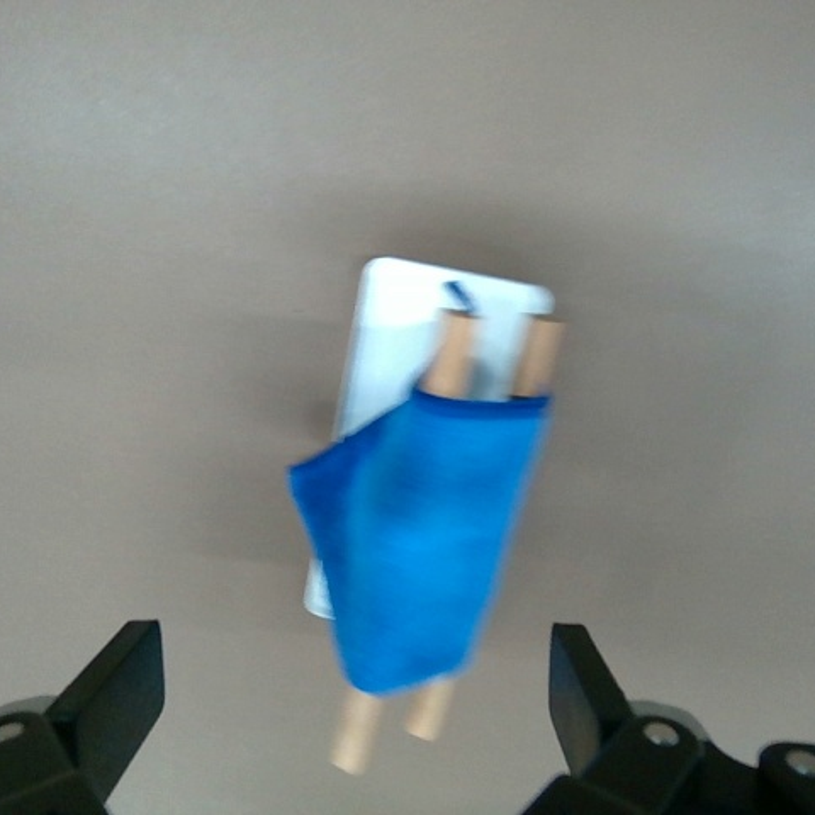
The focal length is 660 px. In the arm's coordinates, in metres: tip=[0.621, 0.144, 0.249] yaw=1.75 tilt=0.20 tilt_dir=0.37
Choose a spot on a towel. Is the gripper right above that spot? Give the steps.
Towel: pixel (410, 505)
Going straight down, the gripper lands at: (362, 440)
Gap right in the picture ≈ 0.021 m
Gap up in the picture ≈ -0.015 m
Picture right, in the arm's axes = (cos(yaw), sin(yaw)) = (cos(1.75), sin(1.75)) = (-0.178, 0.984)
Picture up, in the arm's axes = (-sin(yaw), cos(yaw)) = (-0.984, -0.178)
Move = gap right × picture right + gap up × picture up = 0.021 × (-0.178, 0.984) + (-0.015) × (-0.984, -0.178) = (0.011, 0.023) m
Goal = tip + move = (0.621, 0.144) + (0.011, 0.023) = (0.632, 0.167) m
Length of the move = √(0.011² + 0.023²) = 0.025 m
Lined up (within 0.02 m)? 0.025 ≥ 0.02, so no
